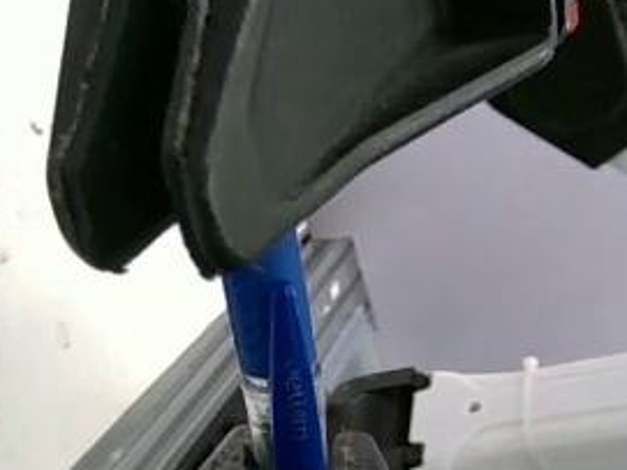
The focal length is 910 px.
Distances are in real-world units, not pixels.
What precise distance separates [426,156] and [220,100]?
2.232 ft

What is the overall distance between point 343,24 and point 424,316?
28.68 inches

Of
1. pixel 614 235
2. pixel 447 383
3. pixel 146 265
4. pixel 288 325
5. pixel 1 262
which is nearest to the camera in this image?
pixel 288 325

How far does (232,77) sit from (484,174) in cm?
67.8

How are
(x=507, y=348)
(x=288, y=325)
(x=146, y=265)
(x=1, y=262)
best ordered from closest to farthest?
(x=288, y=325) < (x=1, y=262) < (x=146, y=265) < (x=507, y=348)

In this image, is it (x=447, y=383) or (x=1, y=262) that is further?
(x=447, y=383)

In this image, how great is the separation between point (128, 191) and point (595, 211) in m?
0.674

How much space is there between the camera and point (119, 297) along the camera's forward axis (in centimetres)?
50.2

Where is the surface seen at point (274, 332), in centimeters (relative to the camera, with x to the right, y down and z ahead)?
(-0.5, 1.2, 11.0)

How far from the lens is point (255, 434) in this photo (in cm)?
11.9

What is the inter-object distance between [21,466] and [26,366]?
47 mm

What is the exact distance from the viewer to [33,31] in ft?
1.557

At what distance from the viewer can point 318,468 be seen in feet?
0.393

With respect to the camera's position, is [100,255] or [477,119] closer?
[100,255]

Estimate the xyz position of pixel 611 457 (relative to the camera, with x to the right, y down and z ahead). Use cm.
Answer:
(14.4, 10.6, 42.3)

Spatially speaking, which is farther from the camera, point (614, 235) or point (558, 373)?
point (614, 235)

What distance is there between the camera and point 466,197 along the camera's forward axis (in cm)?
76.1

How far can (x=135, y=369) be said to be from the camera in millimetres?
504

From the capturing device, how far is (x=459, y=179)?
0.757 metres

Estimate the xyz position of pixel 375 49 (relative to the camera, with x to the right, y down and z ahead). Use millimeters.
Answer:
(8, -22, 113)

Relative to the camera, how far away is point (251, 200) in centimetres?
9.0

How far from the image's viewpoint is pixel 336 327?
77.1cm

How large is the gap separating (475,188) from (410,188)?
2.16 inches
